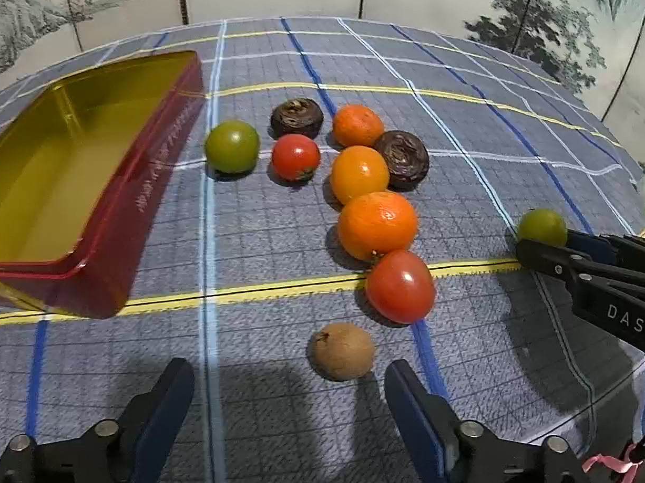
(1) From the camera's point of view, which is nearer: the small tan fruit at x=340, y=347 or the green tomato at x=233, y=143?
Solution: small tan fruit
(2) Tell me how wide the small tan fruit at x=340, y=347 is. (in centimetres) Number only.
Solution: 2.6
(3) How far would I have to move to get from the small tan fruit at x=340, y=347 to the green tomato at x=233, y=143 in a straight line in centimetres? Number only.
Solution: 13.4
